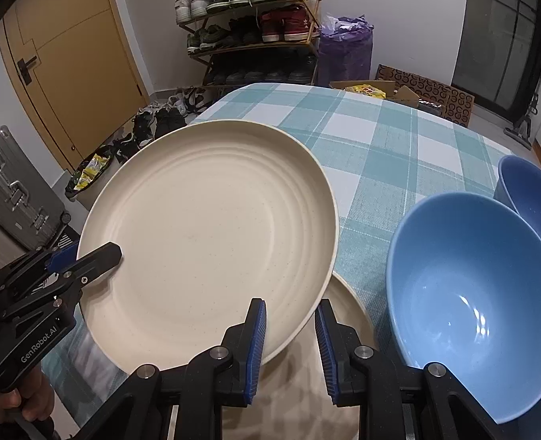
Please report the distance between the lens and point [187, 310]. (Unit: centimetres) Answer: 14.3
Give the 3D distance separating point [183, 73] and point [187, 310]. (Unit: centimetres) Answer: 190.6
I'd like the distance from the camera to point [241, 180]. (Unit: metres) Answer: 0.183
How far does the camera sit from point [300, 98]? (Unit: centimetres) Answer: 44.2
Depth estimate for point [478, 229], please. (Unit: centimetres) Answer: 15.2
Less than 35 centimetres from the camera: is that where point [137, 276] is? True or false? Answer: true
